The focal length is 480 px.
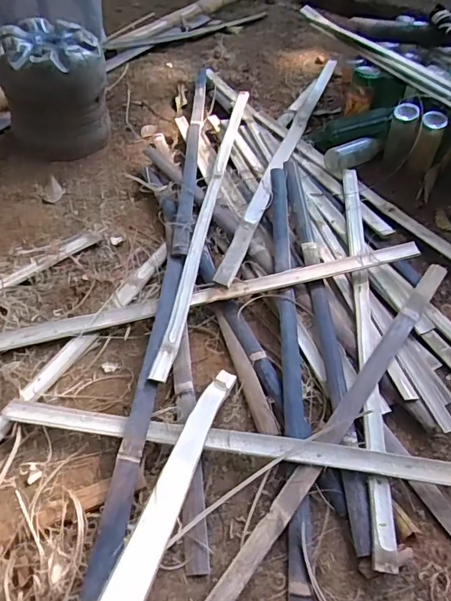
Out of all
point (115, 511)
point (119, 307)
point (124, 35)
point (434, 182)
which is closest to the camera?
point (115, 511)

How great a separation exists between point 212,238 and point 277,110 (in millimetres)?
654

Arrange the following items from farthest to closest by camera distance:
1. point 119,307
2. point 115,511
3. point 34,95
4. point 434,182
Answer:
point 434,182 > point 34,95 > point 119,307 > point 115,511

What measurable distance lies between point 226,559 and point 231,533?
0.03 m

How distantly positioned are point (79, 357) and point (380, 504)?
53.4 centimetres

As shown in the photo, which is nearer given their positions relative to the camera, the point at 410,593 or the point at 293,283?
the point at 410,593

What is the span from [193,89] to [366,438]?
3.847 feet

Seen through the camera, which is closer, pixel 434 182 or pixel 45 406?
pixel 45 406

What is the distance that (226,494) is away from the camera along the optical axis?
0.70m

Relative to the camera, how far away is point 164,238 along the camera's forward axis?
1055 mm

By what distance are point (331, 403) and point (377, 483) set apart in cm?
14.9

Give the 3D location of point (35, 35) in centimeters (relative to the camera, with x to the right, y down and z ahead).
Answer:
(-43.1, -60.0, 110.6)

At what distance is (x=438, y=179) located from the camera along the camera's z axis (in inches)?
47.80

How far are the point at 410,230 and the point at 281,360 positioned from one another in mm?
470

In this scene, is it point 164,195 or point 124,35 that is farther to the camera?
point 124,35

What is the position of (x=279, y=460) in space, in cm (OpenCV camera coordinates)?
(7.9, 23.5, 69.8)

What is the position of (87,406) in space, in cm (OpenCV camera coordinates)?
(-21.7, 16.8, 75.6)

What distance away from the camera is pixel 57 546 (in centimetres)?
59.9

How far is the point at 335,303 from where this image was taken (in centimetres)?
94.3

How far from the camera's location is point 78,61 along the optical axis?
3.503 ft

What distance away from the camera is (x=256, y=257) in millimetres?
985

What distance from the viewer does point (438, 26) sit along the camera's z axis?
52.79 inches

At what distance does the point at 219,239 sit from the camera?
1.03 m
